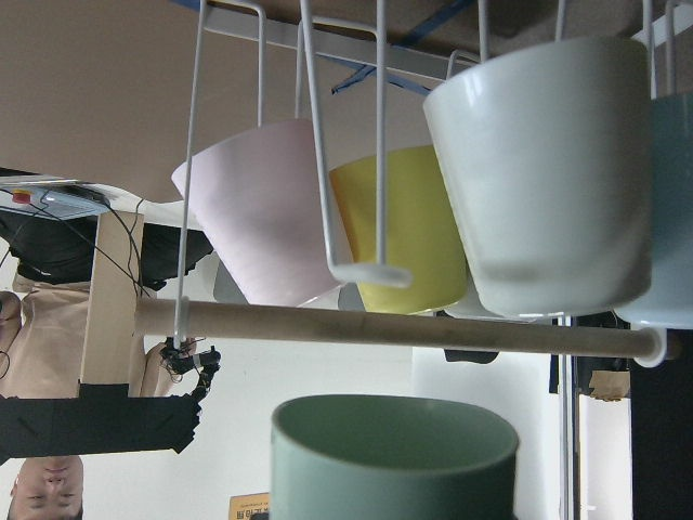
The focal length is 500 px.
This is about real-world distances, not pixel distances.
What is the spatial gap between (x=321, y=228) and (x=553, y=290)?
111 mm

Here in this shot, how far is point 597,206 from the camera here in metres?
0.155

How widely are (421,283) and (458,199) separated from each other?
0.258ft

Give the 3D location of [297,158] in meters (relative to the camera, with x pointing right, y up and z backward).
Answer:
(-0.023, 0.048, -0.232)

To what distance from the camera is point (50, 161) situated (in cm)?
53.0

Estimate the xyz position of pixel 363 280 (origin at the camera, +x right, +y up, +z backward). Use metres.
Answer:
(0.005, -0.005, -0.158)

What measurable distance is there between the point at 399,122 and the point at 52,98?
0.268 meters

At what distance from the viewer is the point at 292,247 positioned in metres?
0.231

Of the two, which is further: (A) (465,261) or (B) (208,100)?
(B) (208,100)

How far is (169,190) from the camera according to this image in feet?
2.015

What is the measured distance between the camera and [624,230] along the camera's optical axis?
6.16 inches

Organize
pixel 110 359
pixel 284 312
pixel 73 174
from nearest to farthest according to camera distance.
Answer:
pixel 284 312, pixel 73 174, pixel 110 359

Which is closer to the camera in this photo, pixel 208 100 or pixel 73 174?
pixel 208 100

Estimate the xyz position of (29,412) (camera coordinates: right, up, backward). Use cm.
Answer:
(-66.7, -31.4, -105.5)

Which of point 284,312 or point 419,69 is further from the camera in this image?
point 419,69

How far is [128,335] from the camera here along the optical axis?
3.868 ft

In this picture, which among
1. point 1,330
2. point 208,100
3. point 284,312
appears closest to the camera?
point 284,312

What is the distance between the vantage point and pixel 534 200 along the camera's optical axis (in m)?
0.159

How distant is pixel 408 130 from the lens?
0.419m

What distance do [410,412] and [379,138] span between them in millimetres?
95

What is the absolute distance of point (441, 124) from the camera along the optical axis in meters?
0.177

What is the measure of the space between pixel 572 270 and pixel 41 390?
5.380 ft

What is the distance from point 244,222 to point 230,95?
0.596 ft
